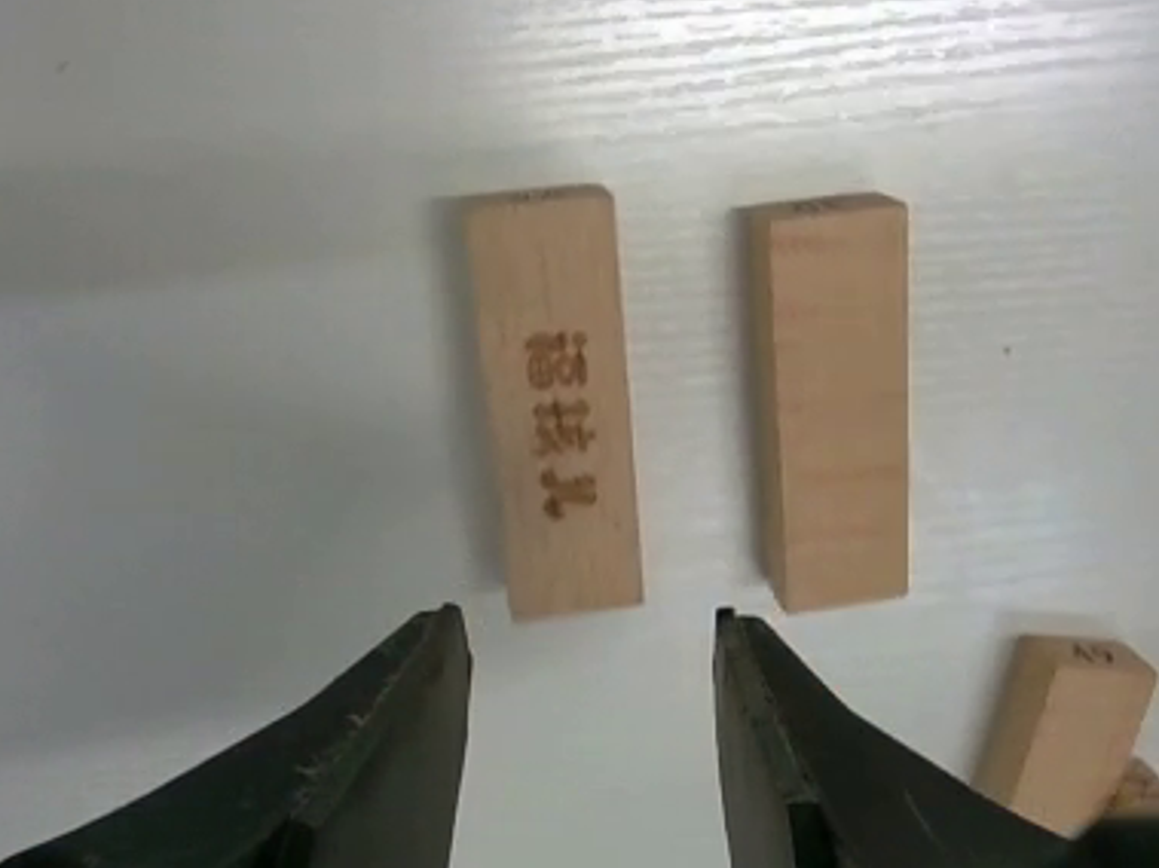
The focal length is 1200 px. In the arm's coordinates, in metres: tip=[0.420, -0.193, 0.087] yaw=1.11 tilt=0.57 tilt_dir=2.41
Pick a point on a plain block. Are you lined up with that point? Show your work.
Plain block: pixel (830, 395)
Where the gripper would land: (534, 484)
Gap right in the picture ~ 0.052 m
Gap up in the picture ~ 0.014 m
Picture right, in the arm's axes = (cos(yaw), sin(yaw)) = (cos(1.11), sin(1.11)) = (0.445, 0.896)
Picture up, in the arm's axes = (-sin(yaw), cos(yaw)) = (-0.896, 0.445)
Move = gap right * picture right + gap up * picture up = 0.052 * (0.445, 0.896) + 0.014 * (-0.896, 0.445) = (0.011, 0.053) m
Goal = tip + move = (0.420, -0.193) + (0.011, 0.053) = (0.431, -0.140) m
Distance to move = sqrt(0.011**2 + 0.053**2) = 0.054 m
Lined up (within 0.02 m)? 0.054 >= 0.02, so no
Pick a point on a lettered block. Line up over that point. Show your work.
Lettered block: pixel (551, 401)
Where the gripper would land: (534, 484)
Gap right in the picture ~ 0.003 m
Gap up in the picture ~ 0.015 m
Picture right, in the arm's axes = (cos(yaw), sin(yaw)) = (cos(1.11), sin(1.11)) = (0.445, 0.896)
Picture up, in the arm's axes = (-sin(yaw), cos(yaw)) = (-0.896, 0.445)
Move = gap right * picture right + gap up * picture up = 0.003 * (0.445, 0.896) + 0.015 * (-0.896, 0.445) = (-0.012, 0.009) m
Goal = tip + move = (0.420, -0.193) + (-0.012, 0.009) = (0.408, -0.184) m
Distance to move = sqrt((-0.012)**2 + 0.009**2) = 0.015 m
Already lined up (within 0.02 m)? 0.015 < 0.02, so yes
